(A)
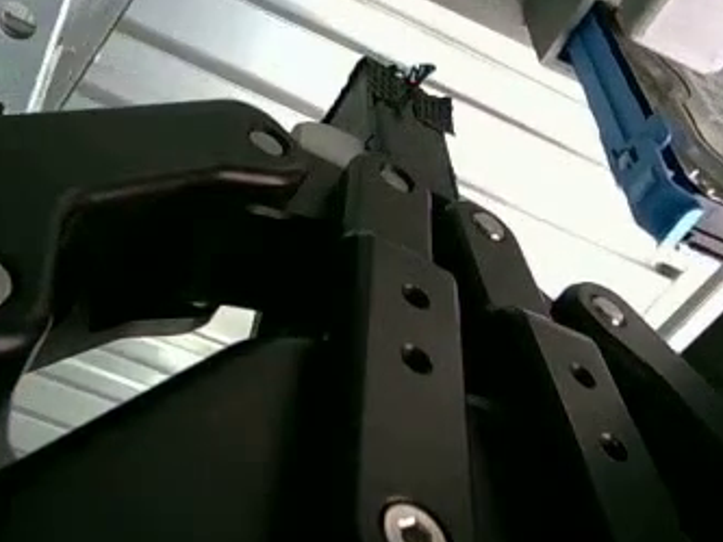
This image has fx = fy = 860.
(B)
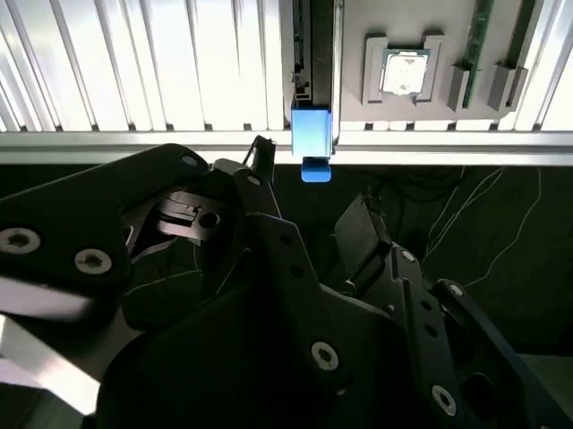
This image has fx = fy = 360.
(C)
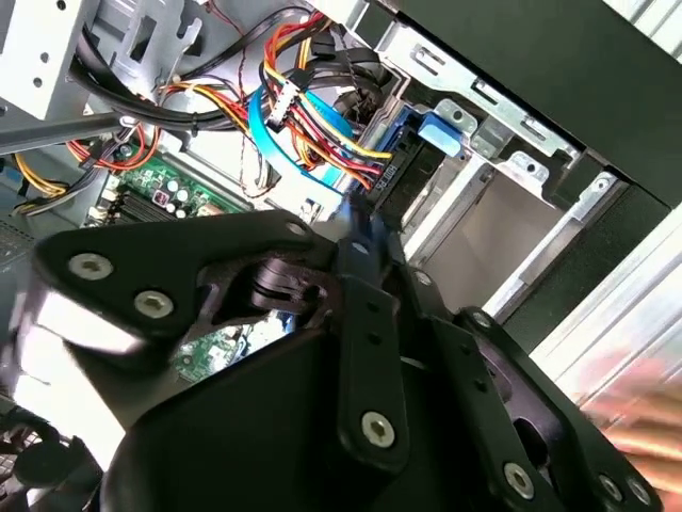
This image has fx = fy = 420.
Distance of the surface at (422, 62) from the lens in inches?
5.7
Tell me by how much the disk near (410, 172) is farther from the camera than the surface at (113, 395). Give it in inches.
4.3
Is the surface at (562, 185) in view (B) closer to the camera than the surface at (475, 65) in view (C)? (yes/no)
No
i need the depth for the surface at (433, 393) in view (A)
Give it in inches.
3.2
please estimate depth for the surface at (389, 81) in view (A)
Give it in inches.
6.3
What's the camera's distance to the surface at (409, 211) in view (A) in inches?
4.6
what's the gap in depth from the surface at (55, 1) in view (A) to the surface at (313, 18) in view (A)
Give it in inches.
7.1
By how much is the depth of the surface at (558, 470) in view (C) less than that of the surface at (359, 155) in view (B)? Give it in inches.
10.9
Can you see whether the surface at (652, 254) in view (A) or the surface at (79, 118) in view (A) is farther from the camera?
surface at (652, 254) in view (A)
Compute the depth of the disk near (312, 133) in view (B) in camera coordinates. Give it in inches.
7.4
